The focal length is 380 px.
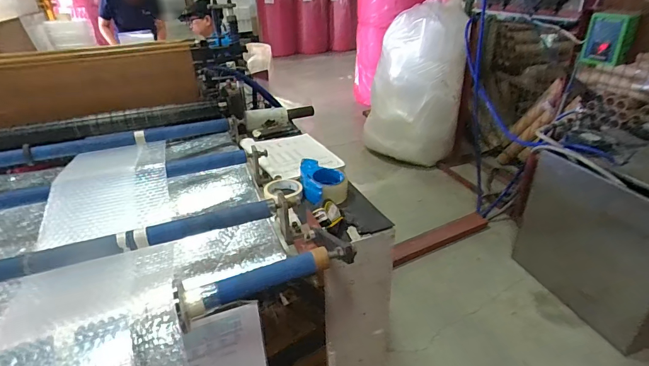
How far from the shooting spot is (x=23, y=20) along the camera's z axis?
7.132 feet

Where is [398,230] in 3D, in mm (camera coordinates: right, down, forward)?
(555, 357, 2821)

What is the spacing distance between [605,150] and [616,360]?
744mm

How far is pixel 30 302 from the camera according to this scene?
1.807ft

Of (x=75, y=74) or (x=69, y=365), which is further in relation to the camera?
(x=75, y=74)

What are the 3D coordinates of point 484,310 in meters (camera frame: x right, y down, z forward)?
(0.620, 0.495, 1.459)

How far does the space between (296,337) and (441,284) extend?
0.972 metres

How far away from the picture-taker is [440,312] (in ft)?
5.206

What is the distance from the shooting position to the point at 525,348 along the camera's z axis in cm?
133.0

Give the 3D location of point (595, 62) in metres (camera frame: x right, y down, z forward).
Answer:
(1.218, -0.540, 1.693)

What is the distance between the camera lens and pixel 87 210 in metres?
0.754

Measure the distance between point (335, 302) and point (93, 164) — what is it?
0.667 m

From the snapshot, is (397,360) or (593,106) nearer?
(397,360)

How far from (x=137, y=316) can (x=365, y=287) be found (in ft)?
1.567

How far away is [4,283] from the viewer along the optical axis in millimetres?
696

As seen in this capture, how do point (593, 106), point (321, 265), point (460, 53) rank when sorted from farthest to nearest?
point (460, 53)
point (593, 106)
point (321, 265)

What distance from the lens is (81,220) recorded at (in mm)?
730

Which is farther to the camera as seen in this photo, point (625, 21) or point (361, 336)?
point (625, 21)

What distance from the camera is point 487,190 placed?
87.32 inches

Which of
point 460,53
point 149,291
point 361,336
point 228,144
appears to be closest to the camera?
point 149,291

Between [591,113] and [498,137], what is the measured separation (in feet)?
2.271

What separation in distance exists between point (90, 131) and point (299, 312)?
0.849 meters

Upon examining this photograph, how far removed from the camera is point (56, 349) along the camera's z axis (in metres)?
0.471
